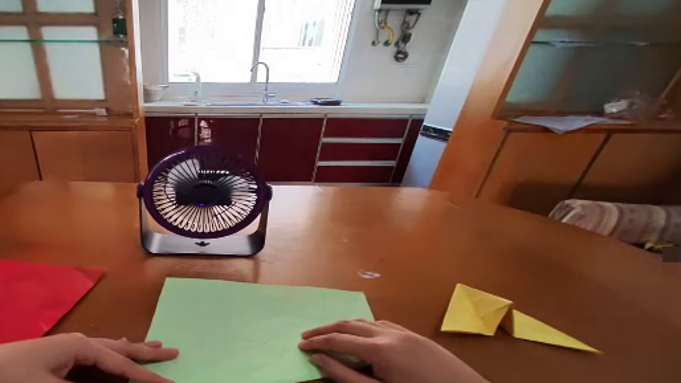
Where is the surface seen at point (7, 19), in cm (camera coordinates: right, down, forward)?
(-128.5, -92.3, 157.7)

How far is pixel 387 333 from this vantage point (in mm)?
318

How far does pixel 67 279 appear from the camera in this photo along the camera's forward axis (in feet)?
1.28

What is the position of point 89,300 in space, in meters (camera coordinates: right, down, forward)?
(-0.243, 0.140, 0.358)

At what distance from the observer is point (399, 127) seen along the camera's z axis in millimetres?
3719

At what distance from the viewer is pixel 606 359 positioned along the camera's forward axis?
43.3 centimetres

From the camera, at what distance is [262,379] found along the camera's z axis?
0.967 ft

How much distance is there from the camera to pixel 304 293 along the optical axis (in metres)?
0.45

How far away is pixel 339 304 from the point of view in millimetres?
434

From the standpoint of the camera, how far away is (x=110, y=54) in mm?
1691

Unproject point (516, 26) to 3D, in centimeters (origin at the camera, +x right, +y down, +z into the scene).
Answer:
(57.9, -76.5, 210.8)

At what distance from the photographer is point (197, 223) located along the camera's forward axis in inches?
19.94

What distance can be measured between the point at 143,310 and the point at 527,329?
35.8cm
